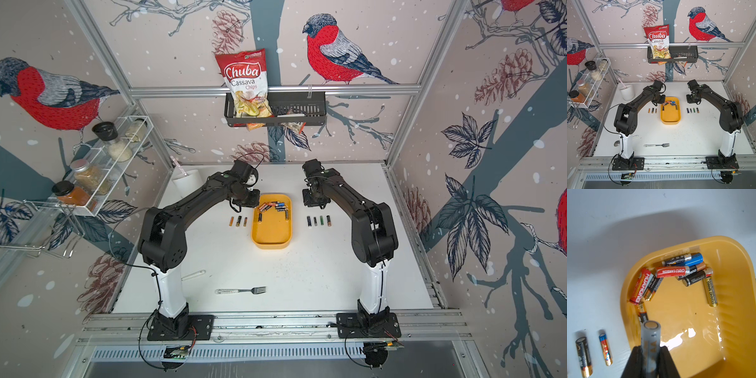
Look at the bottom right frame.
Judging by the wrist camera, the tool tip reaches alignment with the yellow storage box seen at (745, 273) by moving up.
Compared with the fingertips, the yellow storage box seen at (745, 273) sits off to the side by 11.8 cm to the right.
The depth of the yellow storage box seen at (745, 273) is 15.2 cm.
